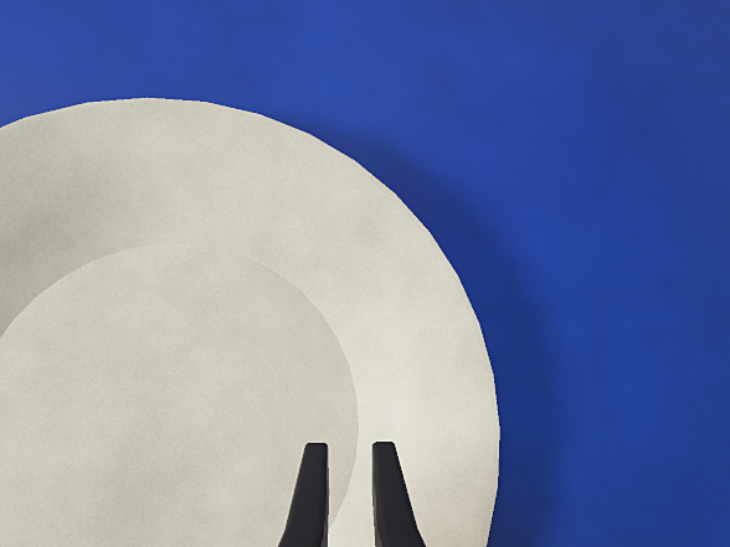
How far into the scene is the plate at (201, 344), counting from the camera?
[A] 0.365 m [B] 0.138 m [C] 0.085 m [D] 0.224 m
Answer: [D] 0.224 m
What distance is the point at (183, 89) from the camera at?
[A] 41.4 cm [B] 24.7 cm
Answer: [B] 24.7 cm
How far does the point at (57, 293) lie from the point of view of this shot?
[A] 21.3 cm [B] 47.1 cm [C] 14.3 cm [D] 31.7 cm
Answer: [A] 21.3 cm
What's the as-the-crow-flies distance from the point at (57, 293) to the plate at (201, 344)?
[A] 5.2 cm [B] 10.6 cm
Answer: [A] 5.2 cm
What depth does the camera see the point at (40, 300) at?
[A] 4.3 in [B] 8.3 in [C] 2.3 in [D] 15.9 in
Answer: [B] 8.3 in
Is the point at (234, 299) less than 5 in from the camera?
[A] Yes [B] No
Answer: [B] No
